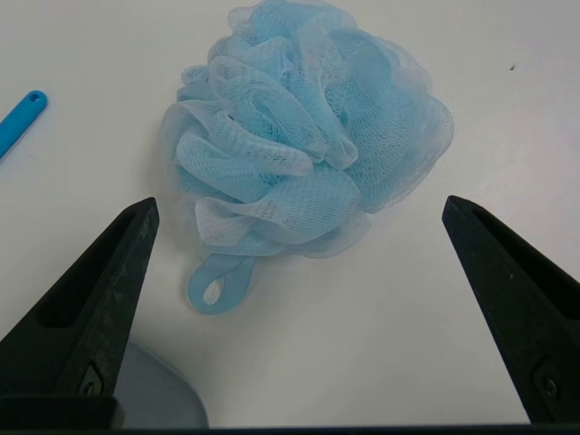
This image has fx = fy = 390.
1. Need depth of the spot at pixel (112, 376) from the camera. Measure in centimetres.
8.3
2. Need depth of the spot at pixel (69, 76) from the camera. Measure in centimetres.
26.9
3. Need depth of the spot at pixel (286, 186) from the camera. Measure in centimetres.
16.0
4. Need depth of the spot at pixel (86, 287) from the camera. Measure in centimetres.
8.4
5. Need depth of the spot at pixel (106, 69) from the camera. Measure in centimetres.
26.8
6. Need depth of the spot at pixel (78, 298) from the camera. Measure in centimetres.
8.1
